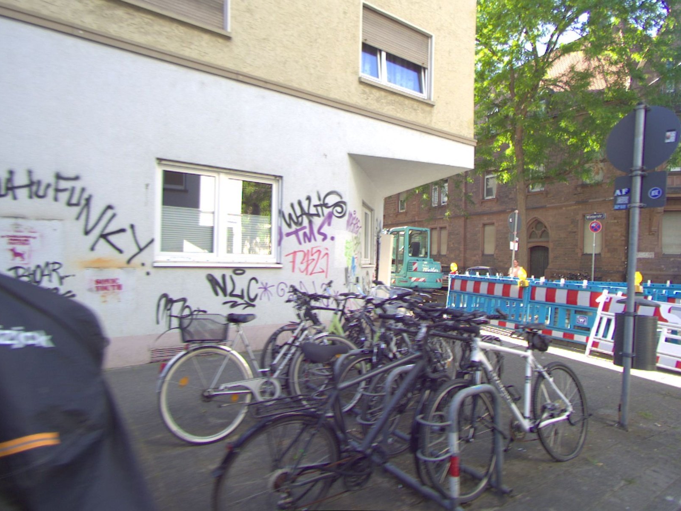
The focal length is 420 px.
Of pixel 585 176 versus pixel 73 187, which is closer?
pixel 73 187

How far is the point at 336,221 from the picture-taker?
7153mm

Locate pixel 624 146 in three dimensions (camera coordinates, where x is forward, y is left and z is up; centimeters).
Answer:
(399, -271, 100)

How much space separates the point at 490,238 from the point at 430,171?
19.4 m

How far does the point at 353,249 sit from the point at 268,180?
2513 millimetres

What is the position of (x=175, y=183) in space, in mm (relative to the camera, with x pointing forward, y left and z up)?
(10198, 4005, 1683)

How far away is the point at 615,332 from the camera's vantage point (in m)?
3.91

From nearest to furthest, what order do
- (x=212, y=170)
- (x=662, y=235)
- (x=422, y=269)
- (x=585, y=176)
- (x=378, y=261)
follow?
(x=212, y=170) < (x=378, y=261) < (x=422, y=269) < (x=585, y=176) < (x=662, y=235)

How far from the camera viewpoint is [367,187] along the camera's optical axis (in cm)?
1003

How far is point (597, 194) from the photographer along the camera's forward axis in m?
21.4

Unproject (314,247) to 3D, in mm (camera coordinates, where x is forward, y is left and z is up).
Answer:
(6954, 428, 125)

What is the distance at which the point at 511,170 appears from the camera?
71.2 feet

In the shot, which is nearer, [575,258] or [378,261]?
[378,261]

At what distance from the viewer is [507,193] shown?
26166mm

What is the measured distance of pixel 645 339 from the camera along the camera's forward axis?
3858 mm

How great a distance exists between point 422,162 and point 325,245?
313 cm

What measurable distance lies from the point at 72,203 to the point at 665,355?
8012mm

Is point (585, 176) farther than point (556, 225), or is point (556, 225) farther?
point (556, 225)

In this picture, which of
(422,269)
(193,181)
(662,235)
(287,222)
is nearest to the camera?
(287,222)

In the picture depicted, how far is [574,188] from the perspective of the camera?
2243 cm

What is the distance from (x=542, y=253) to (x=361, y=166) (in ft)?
64.2

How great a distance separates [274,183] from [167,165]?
1.59 meters

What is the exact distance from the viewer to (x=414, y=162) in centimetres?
874
